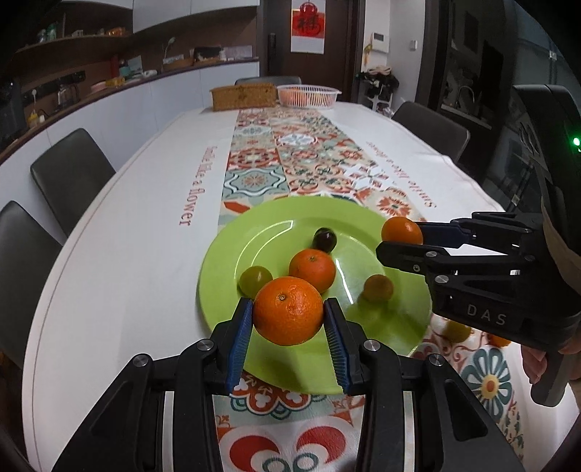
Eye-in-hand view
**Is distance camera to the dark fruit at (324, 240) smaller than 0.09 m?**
no

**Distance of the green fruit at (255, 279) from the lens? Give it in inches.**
7 in

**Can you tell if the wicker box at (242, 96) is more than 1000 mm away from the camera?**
no

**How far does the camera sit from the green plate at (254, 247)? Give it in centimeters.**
23 cm

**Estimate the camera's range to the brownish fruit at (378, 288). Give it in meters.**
0.18 m

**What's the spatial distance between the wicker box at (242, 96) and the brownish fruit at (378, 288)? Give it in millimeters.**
858 mm

